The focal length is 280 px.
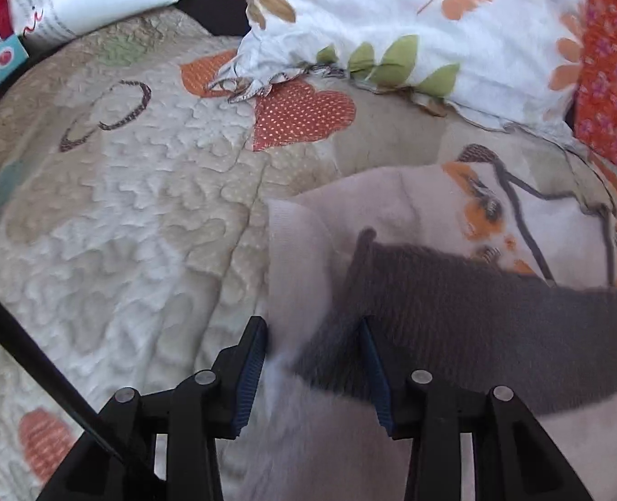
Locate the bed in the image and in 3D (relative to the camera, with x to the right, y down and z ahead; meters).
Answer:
(112, 228), at (-0.126, -0.014, 0.148)

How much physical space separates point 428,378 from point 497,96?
0.281 meters

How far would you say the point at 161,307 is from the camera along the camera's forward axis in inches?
4.95

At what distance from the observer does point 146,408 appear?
0.206ft

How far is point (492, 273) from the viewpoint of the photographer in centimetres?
12.8

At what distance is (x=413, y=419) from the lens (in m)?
0.062

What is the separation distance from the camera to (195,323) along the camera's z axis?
0.128 metres

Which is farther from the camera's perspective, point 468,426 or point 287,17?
point 287,17

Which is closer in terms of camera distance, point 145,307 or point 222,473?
point 222,473

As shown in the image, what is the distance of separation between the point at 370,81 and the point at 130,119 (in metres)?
0.228

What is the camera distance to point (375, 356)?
0.286 feet

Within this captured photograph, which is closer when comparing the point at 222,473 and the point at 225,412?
the point at 225,412

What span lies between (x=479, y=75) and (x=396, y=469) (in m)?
0.306

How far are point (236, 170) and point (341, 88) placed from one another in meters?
0.132

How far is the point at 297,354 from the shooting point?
0.363ft

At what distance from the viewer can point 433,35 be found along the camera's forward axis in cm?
17.7

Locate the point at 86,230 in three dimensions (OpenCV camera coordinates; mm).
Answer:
(-150, -13, 145)

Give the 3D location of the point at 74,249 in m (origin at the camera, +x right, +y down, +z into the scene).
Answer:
(-0.156, -0.001, 0.138)
